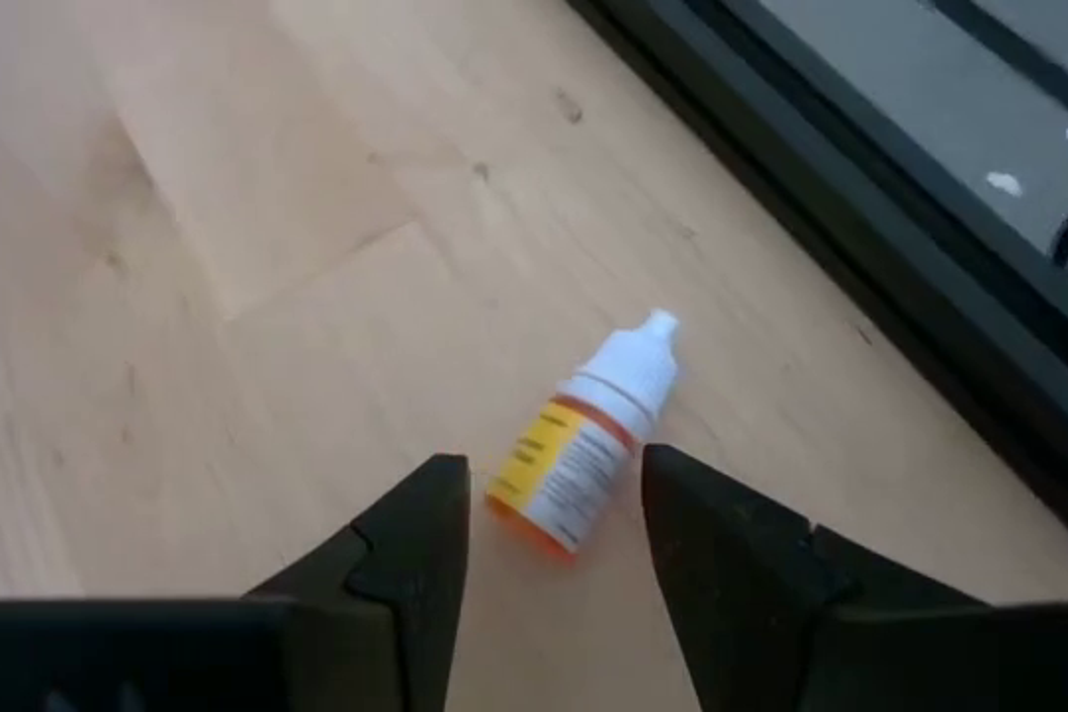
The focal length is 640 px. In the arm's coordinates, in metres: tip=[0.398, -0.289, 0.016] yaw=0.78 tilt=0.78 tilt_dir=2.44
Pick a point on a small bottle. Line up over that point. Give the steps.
Small bottle: pixel (582, 445)
Spot straight below the gripper: (556, 468)
Offset right in the picture ≈ 0.004 m
Offset up in the picture ≈ 0.004 m
Picture right, in the arm's axes = (cos(yaw), sin(yaw)) = (cos(0.78), sin(0.78)) = (0.711, 0.703)
Picture up, in the arm's axes = (-sin(yaw), cos(yaw)) = (-0.703, 0.711)
Move = offset right × picture right + offset up × picture up = 0.004 × (0.711, 0.703) + 0.004 × (-0.703, 0.711) = (0.000, 0.006) m
Target = tip + move = (0.398, -0.289) + (0.000, 0.006) = (0.398, -0.283) m
Length of the move = √(0.000² + 0.006²) = 0.006 m
Lined up already (within 0.02 m)? 0.006 < 0.02, so yes
